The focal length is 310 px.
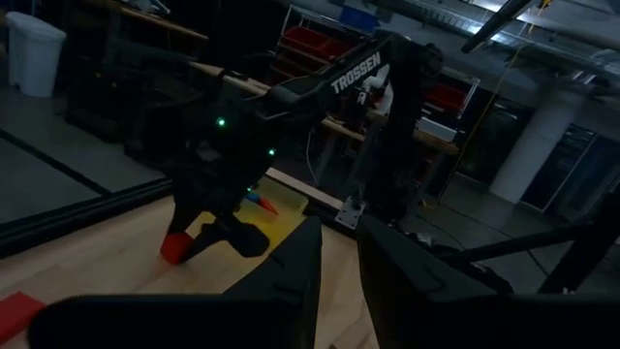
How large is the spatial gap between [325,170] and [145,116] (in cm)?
174.8

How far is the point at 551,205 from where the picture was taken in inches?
181.54

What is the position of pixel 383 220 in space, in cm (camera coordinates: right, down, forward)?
(15.3, 9.3, 67.6)

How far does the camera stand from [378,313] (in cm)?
8.3

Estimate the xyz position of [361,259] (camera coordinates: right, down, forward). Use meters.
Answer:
(0.015, 0.025, 0.096)

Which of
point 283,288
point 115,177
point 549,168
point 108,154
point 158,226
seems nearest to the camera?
point 283,288

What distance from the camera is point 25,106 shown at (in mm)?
2510

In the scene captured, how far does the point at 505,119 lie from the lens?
4.398 meters

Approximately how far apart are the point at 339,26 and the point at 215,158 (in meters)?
3.812

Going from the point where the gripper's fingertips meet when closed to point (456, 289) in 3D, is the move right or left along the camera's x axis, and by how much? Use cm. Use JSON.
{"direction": "right", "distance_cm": 1.7}

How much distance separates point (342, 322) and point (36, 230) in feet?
1.313

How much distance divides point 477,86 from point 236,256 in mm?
4393

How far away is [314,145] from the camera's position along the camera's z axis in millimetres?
3424

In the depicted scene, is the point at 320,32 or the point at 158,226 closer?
the point at 158,226

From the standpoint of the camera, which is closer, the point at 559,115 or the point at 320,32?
the point at 320,32

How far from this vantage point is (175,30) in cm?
339.3

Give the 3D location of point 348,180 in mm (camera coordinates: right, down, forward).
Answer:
(363, 35, 3173)

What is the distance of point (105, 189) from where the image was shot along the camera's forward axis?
1918 millimetres

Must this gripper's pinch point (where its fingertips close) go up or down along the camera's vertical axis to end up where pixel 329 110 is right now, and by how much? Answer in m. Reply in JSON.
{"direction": "up", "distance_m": 0.112}

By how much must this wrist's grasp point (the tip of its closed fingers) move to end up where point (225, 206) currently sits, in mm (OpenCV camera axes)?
(-117, 16, 276)

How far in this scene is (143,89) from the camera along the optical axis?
2.427 m

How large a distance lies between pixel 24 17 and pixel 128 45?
76.0cm

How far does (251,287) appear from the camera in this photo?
0.060 metres

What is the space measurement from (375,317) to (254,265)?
0.424 meters

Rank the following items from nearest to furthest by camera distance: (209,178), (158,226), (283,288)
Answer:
1. (283,288)
2. (209,178)
3. (158,226)

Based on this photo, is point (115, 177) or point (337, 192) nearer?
point (115, 177)

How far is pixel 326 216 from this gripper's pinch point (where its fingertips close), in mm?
600
